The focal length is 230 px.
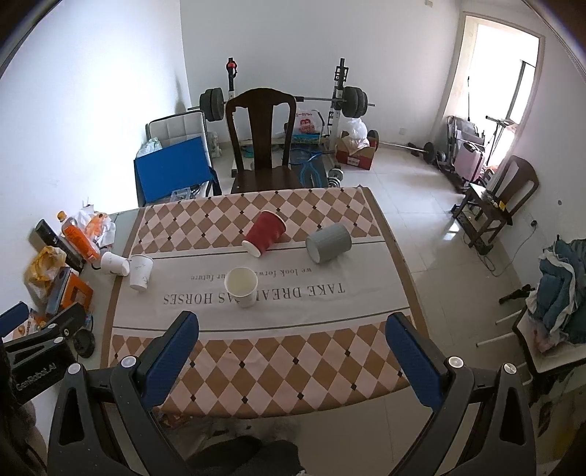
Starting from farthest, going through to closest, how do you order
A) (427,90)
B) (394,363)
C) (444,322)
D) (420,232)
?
(427,90), (420,232), (444,322), (394,363)

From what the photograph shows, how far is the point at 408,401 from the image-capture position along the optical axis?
90.6cm

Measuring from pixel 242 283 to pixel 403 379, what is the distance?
45.1 cm

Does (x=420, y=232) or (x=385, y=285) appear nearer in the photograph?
(x=385, y=285)

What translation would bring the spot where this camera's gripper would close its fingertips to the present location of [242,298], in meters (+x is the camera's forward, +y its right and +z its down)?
(0.351, -0.108, 0.073)

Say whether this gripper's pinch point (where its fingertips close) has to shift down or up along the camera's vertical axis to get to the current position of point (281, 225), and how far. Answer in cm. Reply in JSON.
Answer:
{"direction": "up", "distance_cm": 10.2}

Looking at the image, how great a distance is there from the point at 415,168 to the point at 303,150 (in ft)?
4.672

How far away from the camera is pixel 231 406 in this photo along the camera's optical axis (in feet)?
1.286

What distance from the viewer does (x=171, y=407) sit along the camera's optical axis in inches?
14.61

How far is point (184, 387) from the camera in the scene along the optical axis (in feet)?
1.330

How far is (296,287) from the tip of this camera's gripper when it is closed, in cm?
45.2

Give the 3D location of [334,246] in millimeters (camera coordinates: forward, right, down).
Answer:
(577, 114, -6)

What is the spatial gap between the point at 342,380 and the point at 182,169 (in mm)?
1313

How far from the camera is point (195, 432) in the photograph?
666 mm

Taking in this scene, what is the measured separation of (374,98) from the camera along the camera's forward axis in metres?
2.015

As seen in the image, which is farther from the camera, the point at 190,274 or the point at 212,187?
the point at 212,187

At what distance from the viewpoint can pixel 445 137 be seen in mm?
2274

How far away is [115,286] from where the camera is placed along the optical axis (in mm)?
544

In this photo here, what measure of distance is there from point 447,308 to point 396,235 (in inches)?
27.39

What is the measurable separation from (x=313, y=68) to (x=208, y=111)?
44.30 inches

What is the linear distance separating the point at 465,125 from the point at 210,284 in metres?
3.457

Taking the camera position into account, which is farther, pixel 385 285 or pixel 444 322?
pixel 444 322

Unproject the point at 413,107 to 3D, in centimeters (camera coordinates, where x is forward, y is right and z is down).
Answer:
(207.2, 150.4, -174.0)

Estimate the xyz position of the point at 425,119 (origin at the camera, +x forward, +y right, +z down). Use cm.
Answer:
(219.6, 175.5, -168.5)

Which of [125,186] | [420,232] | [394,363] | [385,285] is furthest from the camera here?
[420,232]

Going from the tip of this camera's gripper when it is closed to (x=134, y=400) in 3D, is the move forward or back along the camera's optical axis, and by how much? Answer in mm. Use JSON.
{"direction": "back", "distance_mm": 81}

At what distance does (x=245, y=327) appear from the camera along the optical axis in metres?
0.508
